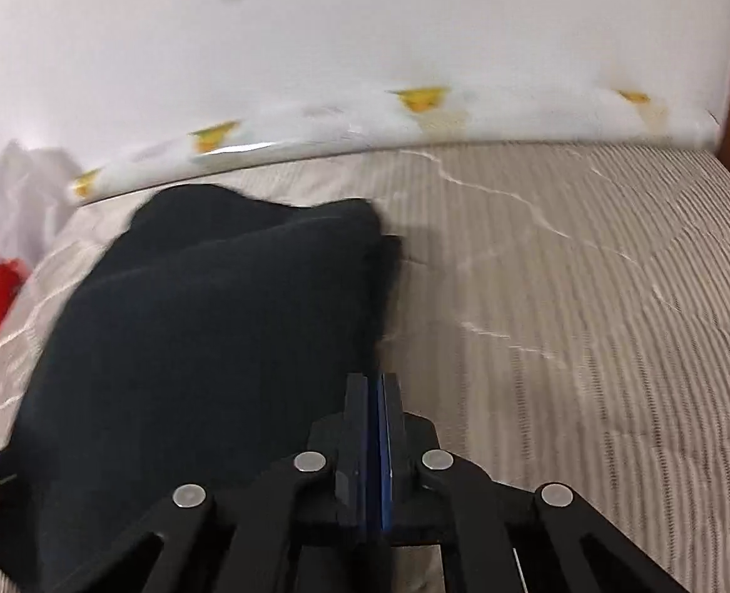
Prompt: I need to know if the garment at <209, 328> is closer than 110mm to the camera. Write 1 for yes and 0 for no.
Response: 0

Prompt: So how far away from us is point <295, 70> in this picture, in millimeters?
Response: 372mm.

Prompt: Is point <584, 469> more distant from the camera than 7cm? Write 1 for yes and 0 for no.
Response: 1

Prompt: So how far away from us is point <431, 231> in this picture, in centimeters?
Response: 27.4cm.

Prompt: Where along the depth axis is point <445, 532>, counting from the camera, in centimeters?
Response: 6.5cm.

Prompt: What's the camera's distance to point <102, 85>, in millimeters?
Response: 385mm.

